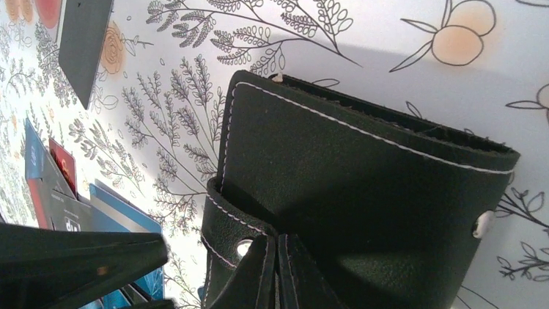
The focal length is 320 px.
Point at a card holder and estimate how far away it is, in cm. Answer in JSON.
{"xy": [363, 178], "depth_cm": 7.5}
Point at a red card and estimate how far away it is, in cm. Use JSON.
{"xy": [65, 161], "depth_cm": 25.6}
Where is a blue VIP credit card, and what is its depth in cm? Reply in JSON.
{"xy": [117, 217], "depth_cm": 20.4}
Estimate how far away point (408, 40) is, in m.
0.080
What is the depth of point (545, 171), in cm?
6.7
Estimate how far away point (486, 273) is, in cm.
7.7
